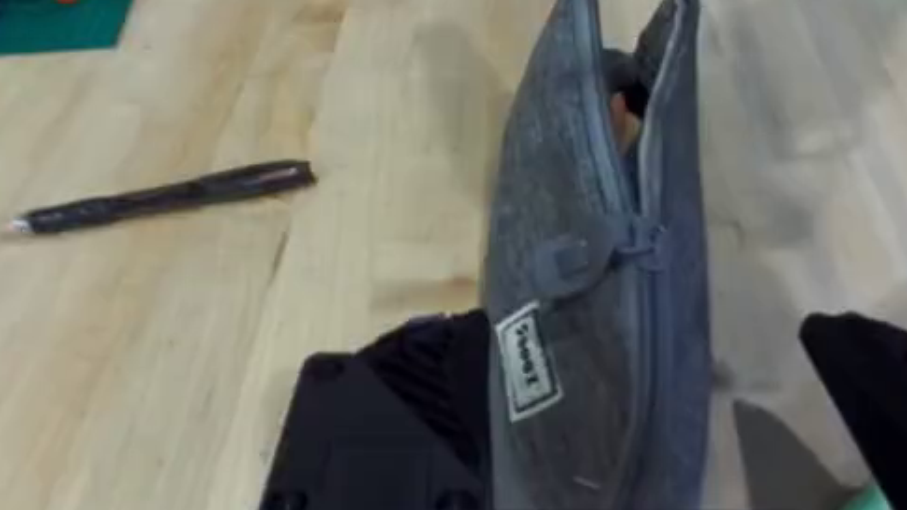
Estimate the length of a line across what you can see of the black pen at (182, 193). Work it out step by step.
Actual size ≈ 13.5 cm
Edge pixels: (11, 224), (310, 171)
Apparent size = √((310 - 11)² + (224 - 171)²) = 304 px
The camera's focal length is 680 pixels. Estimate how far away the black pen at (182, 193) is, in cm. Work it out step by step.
Depth = focal length × actual size / apparent size = 680 × 13.5 / 304 = 30.2 cm
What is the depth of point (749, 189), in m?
0.331
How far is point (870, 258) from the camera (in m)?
0.306
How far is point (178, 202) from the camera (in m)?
0.321
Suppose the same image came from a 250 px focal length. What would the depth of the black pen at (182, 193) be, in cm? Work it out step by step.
Depth = focal length × actual size / apparent size = 250 × 13.5 / 304 = 11.1 cm
